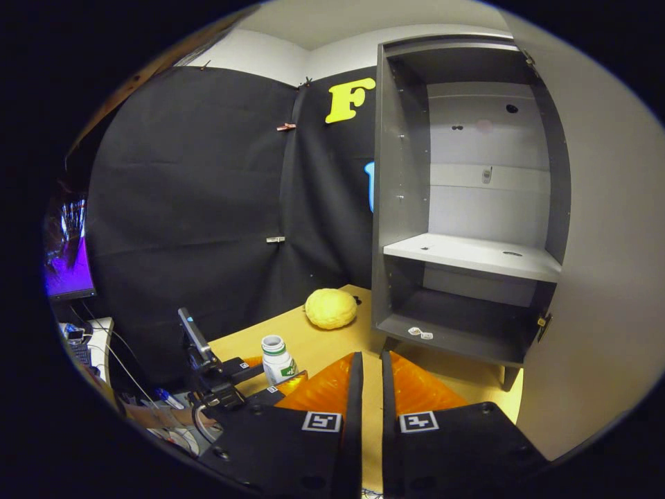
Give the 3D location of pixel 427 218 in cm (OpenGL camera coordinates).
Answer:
(25.1, 9.6, -54.7)

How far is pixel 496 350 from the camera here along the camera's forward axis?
31.1 centimetres

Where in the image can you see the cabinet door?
(621, 242)

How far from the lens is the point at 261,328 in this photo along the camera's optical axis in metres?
0.674

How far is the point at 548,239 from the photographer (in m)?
0.325

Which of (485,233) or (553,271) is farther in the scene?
(485,233)

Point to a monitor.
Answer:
(63,270)

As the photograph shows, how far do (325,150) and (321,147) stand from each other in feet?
0.111

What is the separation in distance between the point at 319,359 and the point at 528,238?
2.103 ft

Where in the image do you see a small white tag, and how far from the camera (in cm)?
(423, 335), 41.3 cm

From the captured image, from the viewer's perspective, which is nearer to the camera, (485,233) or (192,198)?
(485,233)

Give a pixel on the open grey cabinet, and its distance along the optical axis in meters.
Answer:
(468,263), 0.299 meters

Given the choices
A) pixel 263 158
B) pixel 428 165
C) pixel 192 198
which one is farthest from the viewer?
pixel 263 158

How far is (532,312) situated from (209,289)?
114.1cm

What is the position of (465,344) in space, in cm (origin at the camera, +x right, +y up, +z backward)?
(26.4, -22.3, -35.5)

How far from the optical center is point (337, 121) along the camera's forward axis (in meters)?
0.855

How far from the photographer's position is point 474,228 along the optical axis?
0.477 meters

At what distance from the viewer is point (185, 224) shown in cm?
75.6

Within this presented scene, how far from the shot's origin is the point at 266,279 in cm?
102.5

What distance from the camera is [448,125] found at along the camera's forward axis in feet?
1.535

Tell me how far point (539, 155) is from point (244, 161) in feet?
3.523
